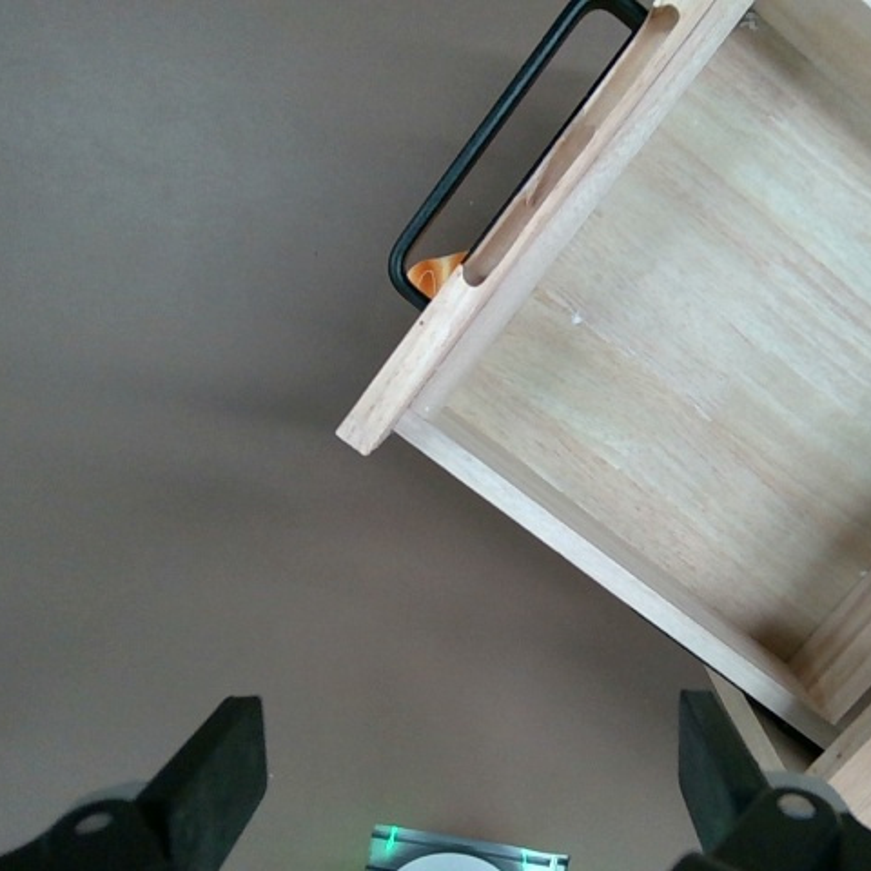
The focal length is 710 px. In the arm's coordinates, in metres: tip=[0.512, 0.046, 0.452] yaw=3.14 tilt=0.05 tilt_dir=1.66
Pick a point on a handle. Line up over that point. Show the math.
Handle: pixel (474, 146)
Going straight down, the gripper lands at: (488, 481)
Error right in the picture ~ -0.004 m
Error up in the picture ~ 0.152 m
Picture right, in the arm's axes = (cos(yaw), sin(yaw)) = (cos(3.14), sin(3.14)) = (-1.000, 0.002)
Picture up, in the arm's axes = (-sin(yaw), cos(yaw)) = (-0.002, -1.000)
Move = error right * picture right + error up * picture up = -0.004 * (-1.000, 0.002) + 0.152 * (-0.002, -1.000) = (0.004, -0.152) m
New position = tip + move = (0.512, 0.046) + (0.004, -0.152) = (0.516, -0.106) m
Distance to move = sqrt(0.004**2 + (-0.152)**2) = 0.152 m
Already lined up (within 0.02 m)? 0.152 >= 0.02, so no
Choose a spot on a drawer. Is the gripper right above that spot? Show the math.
Drawer: pixel (761, 352)
Going straight down, the gripper lands at: (488, 481)
Error right in the picture ~ 0.150 m
Error up in the picture ~ 0.051 m
Picture right, in the arm's axes = (cos(yaw), sin(yaw)) = (cos(3.14), sin(3.14)) = (-1.000, 0.002)
Picture up, in the arm's axes = (-sin(yaw), cos(yaw)) = (-0.002, -1.000)
Move = error right * picture right + error up * picture up = 0.150 * (-1.000, 0.002) + 0.051 * (-0.002, -1.000) = (-0.150, -0.051) m
New position = tip + move = (0.512, 0.046) + (-0.150, -0.051) = (0.362, -0.005) m
Distance to move = sqrt((-0.150)**2 + (-0.051)**2) = 0.158 m
Lined up (within 0.02 m)? 0.158 >= 0.02, so no
